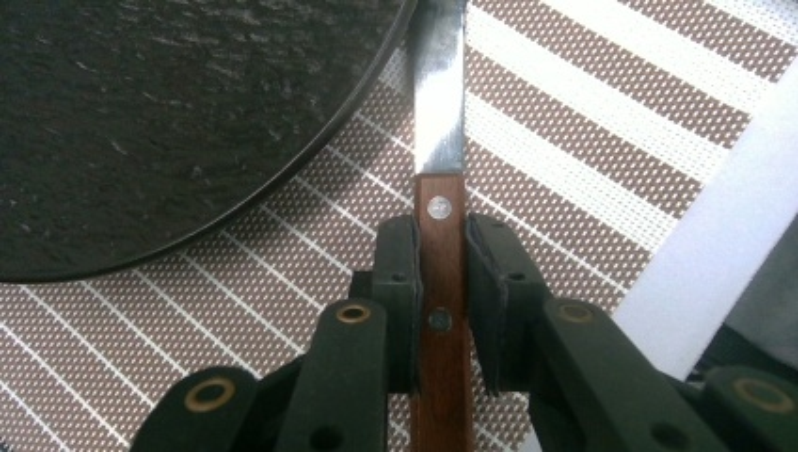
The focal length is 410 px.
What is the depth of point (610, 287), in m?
0.108
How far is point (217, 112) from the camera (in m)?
0.110
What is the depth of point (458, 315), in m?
0.090
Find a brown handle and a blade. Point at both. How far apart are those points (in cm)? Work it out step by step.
Brown handle: at (441, 430), depth ≈ 8.7 cm
Blade: at (439, 36), depth ≈ 10.2 cm
Gap in the image plane ≈ 9.1 cm
Depth gap = 10.2 - 8.7 = 1.5 cm
Distance = √(gap in the image plane² + depth gap²) = √(9.1² + 1.5²) = 9.2 cm
